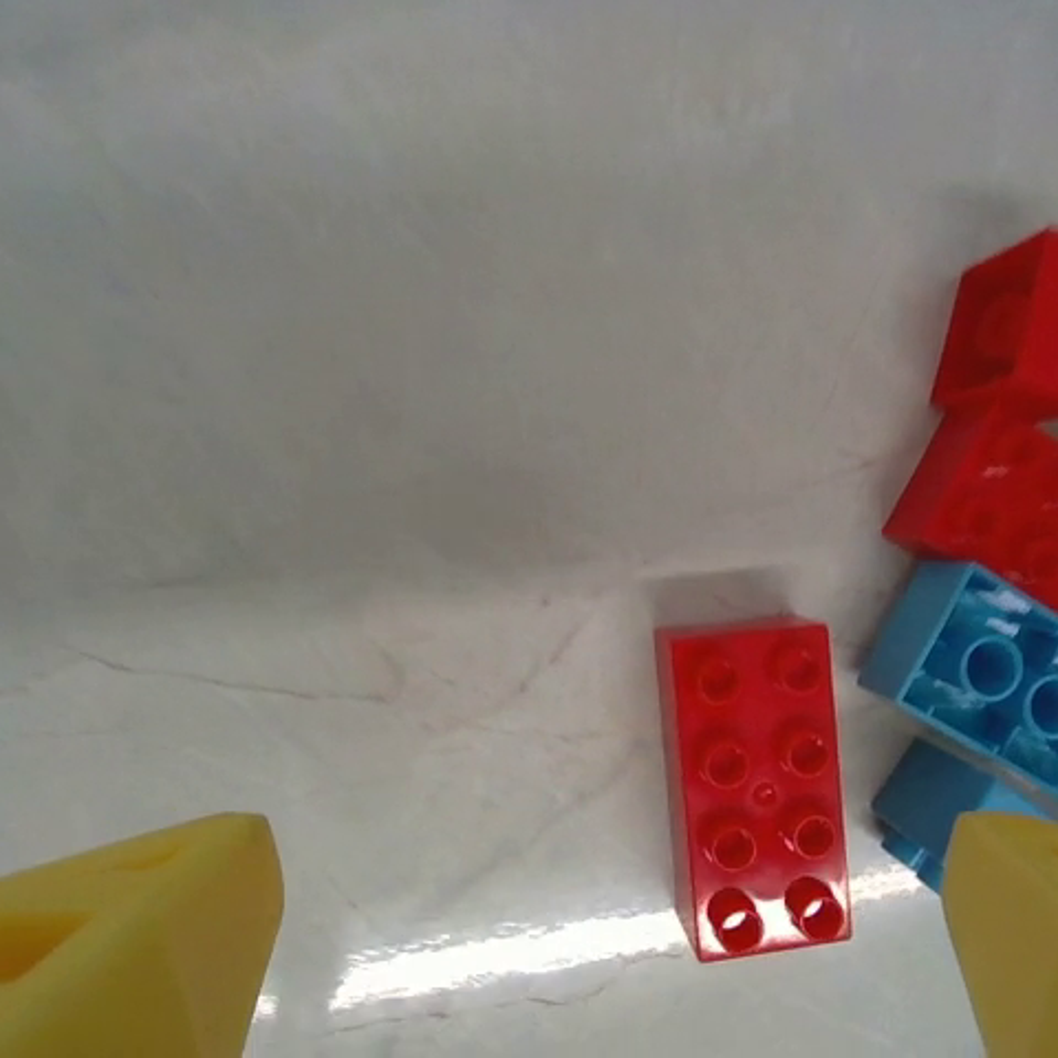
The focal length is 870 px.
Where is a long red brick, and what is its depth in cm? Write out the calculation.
Position in the image: (754, 783)
Edges: (741, 623), (770, 950)
Apparent span = sqrt((770 - 741)**2 + (950 - 623)**2) = 328 px
Real span ~ 6.4 cm
Depth = focal length * real span / apparent span = 870 * 6.4 / 328 = 17.0 cm
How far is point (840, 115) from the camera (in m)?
0.186
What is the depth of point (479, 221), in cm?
17.7
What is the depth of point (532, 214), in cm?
17.8
